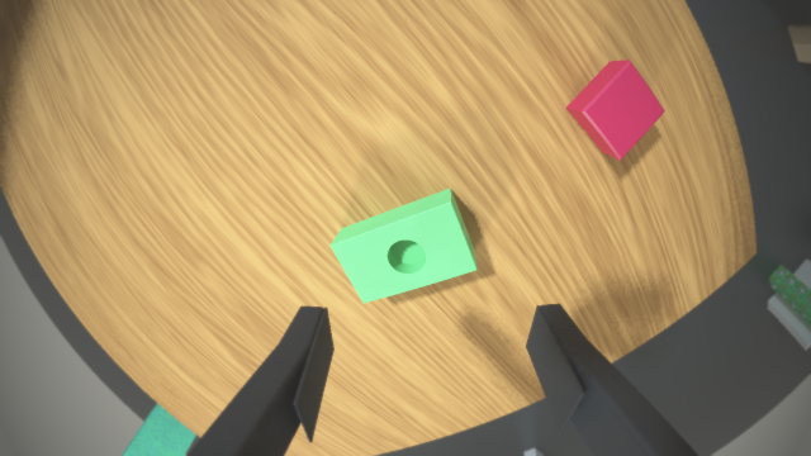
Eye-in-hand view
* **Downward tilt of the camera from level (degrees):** 65
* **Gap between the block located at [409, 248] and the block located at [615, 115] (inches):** 3.2
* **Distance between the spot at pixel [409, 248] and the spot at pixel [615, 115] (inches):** 5.3
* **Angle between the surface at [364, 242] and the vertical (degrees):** 89
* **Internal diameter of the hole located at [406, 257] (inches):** 0.8
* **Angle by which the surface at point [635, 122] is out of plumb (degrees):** 90
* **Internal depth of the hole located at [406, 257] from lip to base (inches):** 0.4
